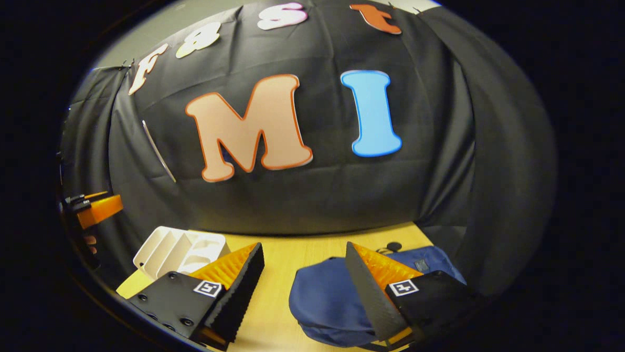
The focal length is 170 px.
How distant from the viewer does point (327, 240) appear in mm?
583

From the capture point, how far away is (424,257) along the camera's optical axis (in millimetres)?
306

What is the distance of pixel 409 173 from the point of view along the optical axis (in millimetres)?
480

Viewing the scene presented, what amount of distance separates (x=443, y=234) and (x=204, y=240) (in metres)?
0.84

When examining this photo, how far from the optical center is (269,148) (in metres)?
0.45

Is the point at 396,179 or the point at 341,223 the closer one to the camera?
the point at 396,179

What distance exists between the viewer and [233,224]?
0.59 meters

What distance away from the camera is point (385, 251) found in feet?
1.51

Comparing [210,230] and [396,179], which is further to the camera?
[210,230]

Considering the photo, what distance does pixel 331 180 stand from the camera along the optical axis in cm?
49.0

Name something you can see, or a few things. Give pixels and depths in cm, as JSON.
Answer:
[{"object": "schoolbag", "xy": [328, 302], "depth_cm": 25.7}, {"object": "counter", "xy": [286, 255], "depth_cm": 51.5}]

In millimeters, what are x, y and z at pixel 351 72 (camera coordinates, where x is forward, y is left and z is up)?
(395, -116, 342)

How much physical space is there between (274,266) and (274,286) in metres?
0.10

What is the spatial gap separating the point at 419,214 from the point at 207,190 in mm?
824

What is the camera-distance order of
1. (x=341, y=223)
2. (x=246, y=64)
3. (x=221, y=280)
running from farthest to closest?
(x=341, y=223) → (x=246, y=64) → (x=221, y=280)

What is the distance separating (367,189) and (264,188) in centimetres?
32.0

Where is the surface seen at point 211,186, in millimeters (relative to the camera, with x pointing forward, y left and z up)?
(505, 348, -43)

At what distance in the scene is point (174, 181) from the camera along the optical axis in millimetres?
519
